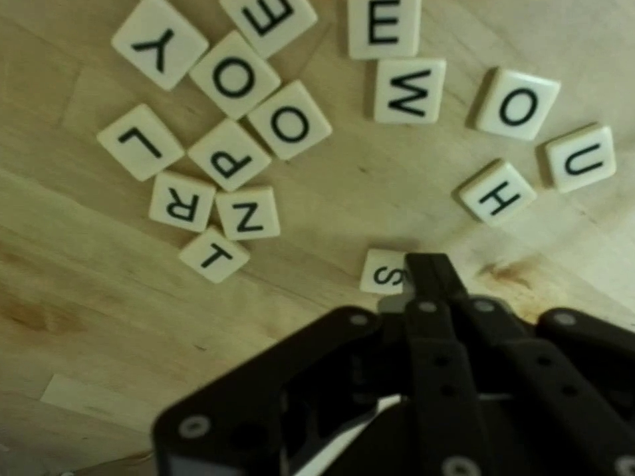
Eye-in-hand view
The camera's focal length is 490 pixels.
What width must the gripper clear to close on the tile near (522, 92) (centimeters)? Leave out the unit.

1.9

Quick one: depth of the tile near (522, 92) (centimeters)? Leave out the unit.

13.8

